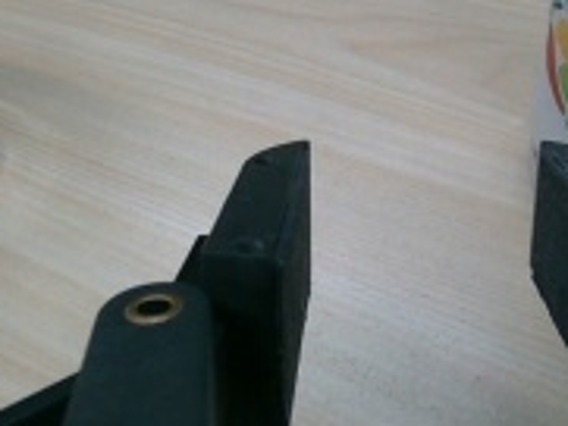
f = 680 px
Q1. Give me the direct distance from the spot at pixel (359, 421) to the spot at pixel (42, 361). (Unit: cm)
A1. approximately 9 cm

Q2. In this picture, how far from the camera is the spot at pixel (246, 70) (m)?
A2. approximately 0.27 m

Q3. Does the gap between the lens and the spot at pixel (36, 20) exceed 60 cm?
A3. nope

